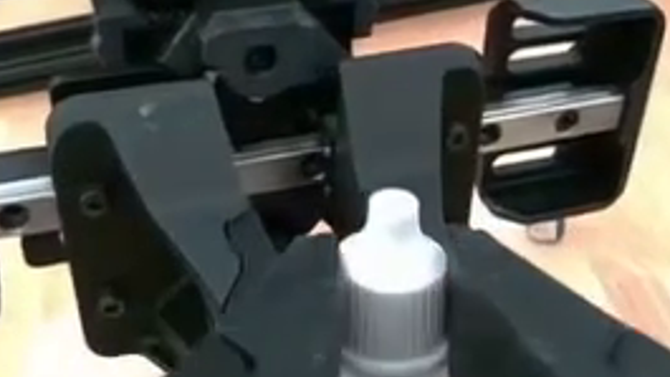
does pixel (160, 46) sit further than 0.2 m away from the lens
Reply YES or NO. NO
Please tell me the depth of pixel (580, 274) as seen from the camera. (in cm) 38.5 cm
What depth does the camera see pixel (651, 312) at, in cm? 36.5 cm
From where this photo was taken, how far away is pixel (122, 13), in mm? 166 mm
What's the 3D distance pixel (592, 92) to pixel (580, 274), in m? 0.210 m
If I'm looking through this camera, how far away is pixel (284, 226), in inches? 6.9 in
